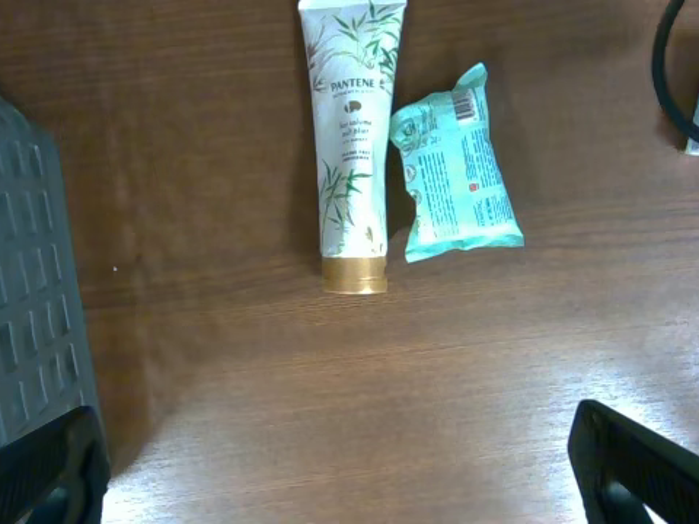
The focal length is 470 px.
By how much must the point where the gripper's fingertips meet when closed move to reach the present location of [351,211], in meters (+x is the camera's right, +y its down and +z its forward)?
(0.004, -0.068, 0.226)

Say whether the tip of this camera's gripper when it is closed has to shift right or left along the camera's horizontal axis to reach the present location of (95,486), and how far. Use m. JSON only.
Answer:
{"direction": "left", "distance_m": 0.049}

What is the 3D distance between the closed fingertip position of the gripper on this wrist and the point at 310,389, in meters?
0.31

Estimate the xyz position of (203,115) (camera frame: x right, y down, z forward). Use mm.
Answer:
(-111, -111, 356)

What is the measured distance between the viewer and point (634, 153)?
1.210 feet

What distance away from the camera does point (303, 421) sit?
0.40 m

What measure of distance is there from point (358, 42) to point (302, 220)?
0.13 m

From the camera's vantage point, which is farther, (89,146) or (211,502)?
(211,502)

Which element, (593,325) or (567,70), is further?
(593,325)

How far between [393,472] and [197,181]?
29.2cm

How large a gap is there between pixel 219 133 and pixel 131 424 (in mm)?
252

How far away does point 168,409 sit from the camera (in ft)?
1.29

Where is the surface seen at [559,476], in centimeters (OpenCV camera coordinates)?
(18.2, 18.6, 41.0)

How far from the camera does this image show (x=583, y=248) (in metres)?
0.38

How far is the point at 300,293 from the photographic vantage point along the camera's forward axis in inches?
14.95

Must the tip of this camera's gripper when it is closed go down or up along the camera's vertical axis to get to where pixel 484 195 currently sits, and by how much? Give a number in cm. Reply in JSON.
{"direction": "up", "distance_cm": 8.0}

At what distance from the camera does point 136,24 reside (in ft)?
1.13

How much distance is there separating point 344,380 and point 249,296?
0.343 ft

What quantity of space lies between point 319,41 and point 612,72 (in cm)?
22.2

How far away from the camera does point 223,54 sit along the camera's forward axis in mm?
350

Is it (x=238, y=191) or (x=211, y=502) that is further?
(x=211, y=502)

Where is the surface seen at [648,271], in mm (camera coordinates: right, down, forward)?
(242, 8, 384)

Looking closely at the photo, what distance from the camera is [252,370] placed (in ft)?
1.27

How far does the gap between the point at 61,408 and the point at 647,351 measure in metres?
0.45

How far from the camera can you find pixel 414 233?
0.35 meters
